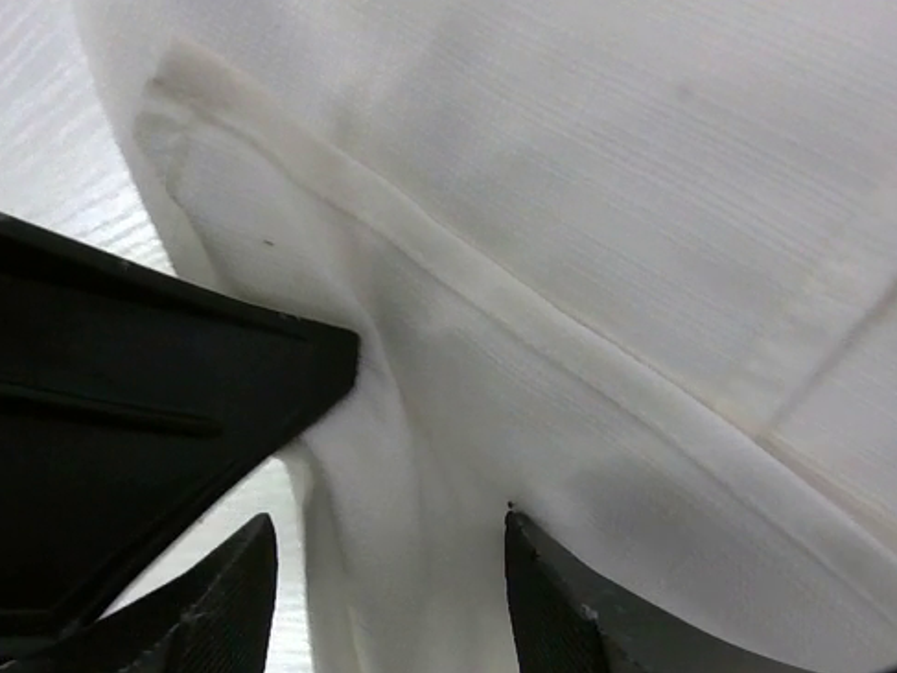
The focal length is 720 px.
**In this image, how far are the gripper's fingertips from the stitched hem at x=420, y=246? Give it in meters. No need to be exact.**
0.06 meters.

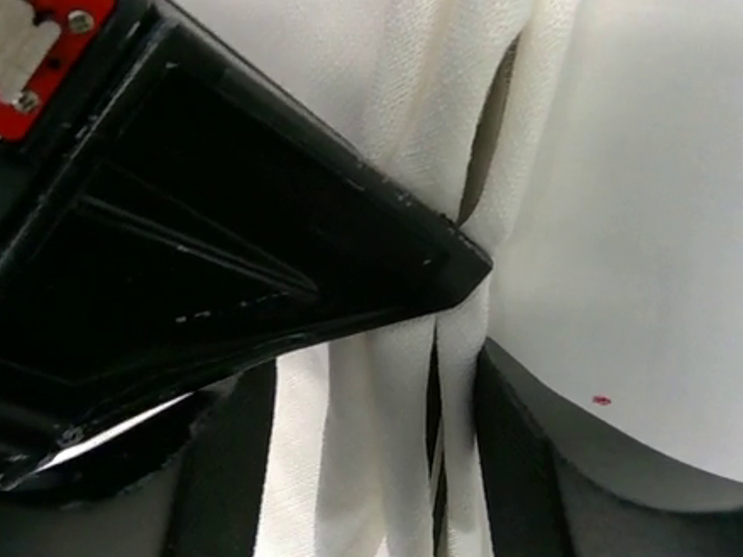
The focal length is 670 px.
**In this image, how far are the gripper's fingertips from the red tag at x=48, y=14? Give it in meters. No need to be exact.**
0.10 meters.

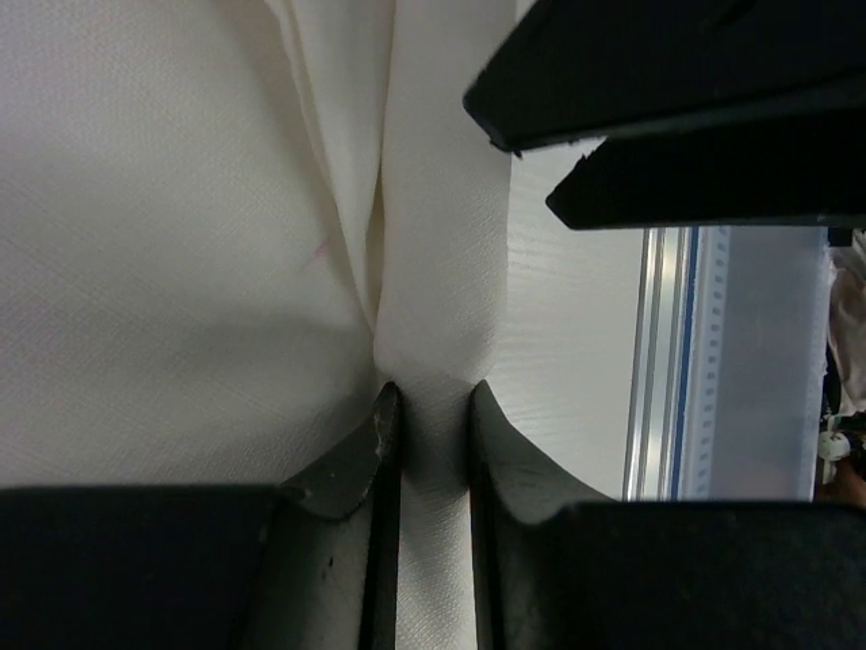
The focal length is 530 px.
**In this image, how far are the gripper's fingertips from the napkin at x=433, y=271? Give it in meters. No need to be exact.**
0.04 meters.

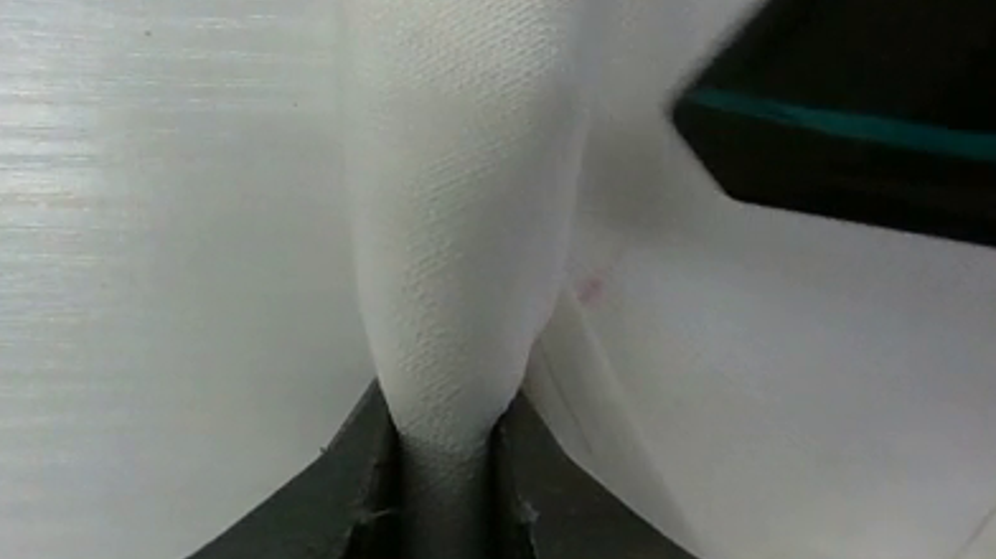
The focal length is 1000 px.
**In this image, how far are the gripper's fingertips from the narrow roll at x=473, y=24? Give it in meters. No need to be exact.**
0.06 meters.

